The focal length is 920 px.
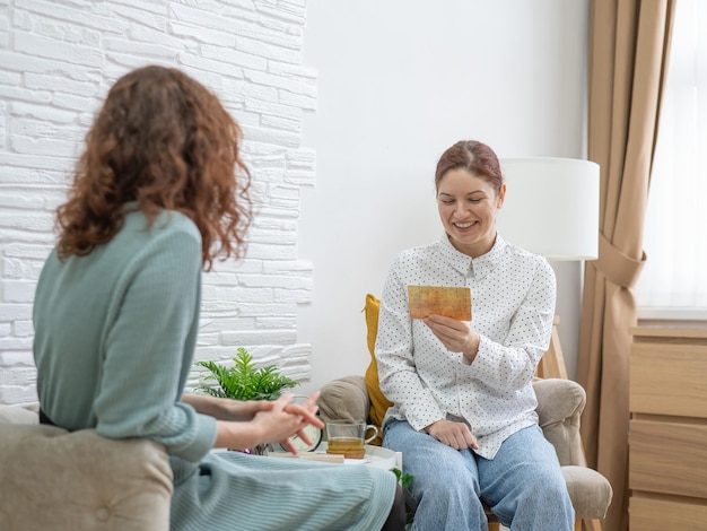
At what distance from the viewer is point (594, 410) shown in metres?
3.87

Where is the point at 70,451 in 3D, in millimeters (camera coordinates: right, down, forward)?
(-388, 255, 1256)

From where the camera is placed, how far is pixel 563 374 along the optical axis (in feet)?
10.6

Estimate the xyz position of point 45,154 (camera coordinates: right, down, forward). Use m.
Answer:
(-0.74, -0.27, 2.21)

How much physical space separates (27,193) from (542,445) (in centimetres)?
143

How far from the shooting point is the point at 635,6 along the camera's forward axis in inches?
152

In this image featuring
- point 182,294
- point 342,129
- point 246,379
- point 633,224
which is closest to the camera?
point 182,294

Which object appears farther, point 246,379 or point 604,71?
point 604,71

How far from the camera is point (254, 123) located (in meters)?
2.71

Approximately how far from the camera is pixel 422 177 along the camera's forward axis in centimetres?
338

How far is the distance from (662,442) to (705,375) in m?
0.29

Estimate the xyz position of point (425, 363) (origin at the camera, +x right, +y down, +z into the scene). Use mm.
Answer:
(196, 267, 2504)

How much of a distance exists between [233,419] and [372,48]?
1.90 m

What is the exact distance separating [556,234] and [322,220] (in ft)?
2.71

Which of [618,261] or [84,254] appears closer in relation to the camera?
[84,254]

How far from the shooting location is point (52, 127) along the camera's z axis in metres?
2.22

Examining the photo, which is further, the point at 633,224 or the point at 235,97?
the point at 633,224

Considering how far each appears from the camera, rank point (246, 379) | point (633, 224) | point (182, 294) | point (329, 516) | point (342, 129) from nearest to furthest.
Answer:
point (182, 294) → point (329, 516) → point (246, 379) → point (342, 129) → point (633, 224)

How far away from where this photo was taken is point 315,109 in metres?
2.92

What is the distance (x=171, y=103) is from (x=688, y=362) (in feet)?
7.97

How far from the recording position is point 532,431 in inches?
96.0

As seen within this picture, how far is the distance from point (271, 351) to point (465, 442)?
721mm

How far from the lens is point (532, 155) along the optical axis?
3926mm
